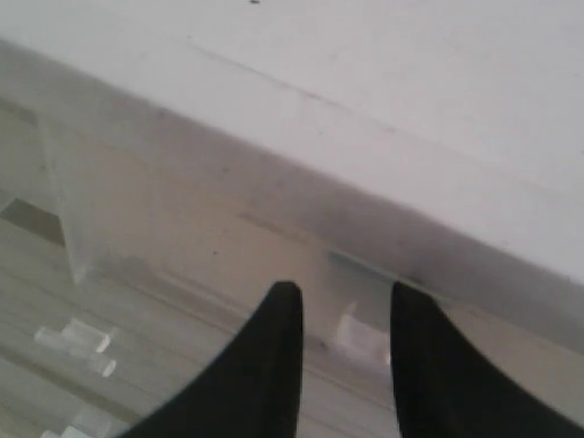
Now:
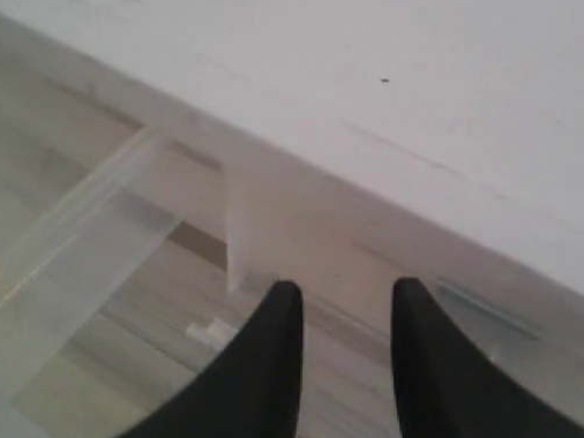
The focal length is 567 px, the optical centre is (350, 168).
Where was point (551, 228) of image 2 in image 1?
[453, 168]
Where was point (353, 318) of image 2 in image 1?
[231, 304]
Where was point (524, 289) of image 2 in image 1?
[420, 246]
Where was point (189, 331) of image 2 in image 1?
[38, 335]
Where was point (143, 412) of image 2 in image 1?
[10, 432]
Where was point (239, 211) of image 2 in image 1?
[66, 175]
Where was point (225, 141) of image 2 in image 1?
[17, 70]
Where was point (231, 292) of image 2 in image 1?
[80, 282]
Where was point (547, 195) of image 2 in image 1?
[451, 133]
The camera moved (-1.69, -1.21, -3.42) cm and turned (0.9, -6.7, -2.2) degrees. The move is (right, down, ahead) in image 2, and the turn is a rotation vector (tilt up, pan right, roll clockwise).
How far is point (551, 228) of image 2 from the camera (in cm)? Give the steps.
Same point in image 1: (453, 168)
Lens distortion: small
Without the rotation = (453, 168) rotated by (-0.9, 6.7, 2.2) degrees = (523, 182)
Disparity in y = 182 − 228 = -46 px
Pixels from centre = 182 − 168 = 14 px
Depth = (focal length × move down − pixels from centre × move ahead) / disparity = (567 × (-1.21) − 14 × (-3.42)) / (-46) = (-686.07 − (-47.88)) / (-46) = -638.19 / (-46) = 13.9 cm
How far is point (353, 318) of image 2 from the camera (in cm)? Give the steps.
Same point in image 1: (231, 304)
Lens distortion: small
Without the rotation = (231, 304) rotated by (-0.9, 6.7, 2.2) degrees = (293, 308)
Disparity in x = 293 − 353 = -60 px
Pixels from centre = 293 − 350 = -57 px
Depth = (focal length × move right − pixels from centre × move ahead) / disparity = (567 × (-1.69) − (-57) × (-3.42)) / (-60) = (-958.23 − 194.94) / (-60) = -1153.17 / (-60) = 19.2 cm
